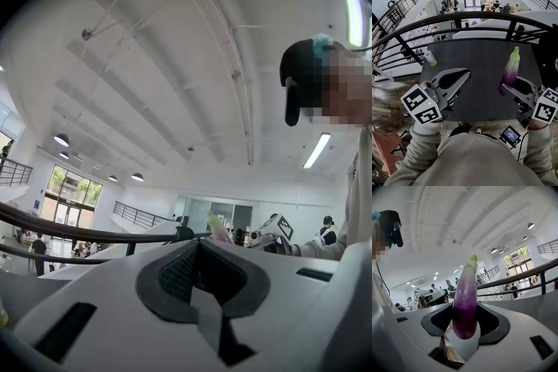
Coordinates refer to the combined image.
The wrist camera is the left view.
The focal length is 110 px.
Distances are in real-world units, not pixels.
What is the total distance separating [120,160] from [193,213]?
5.055 meters

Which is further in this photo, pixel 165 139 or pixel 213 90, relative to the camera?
pixel 165 139

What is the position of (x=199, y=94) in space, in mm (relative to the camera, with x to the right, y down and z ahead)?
(242, -2022, 1972)

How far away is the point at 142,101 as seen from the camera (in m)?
2.544

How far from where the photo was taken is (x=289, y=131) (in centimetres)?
178.6

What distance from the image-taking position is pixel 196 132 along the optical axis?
3.200 metres

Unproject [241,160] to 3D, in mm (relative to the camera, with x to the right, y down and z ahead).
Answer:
(2087, -961, 3755)

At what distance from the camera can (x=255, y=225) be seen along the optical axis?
4.000 m

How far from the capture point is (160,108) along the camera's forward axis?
8.781 ft

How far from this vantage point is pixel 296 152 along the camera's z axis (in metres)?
2.156

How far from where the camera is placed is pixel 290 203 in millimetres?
2460

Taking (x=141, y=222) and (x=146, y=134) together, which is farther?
(x=141, y=222)

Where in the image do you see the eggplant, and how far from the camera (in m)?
[217,227], 0.213 m

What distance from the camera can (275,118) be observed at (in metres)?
1.720

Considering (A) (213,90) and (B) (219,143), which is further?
(B) (219,143)

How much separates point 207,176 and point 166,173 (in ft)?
7.517

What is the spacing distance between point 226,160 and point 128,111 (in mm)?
3870

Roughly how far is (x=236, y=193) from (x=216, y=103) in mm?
2828
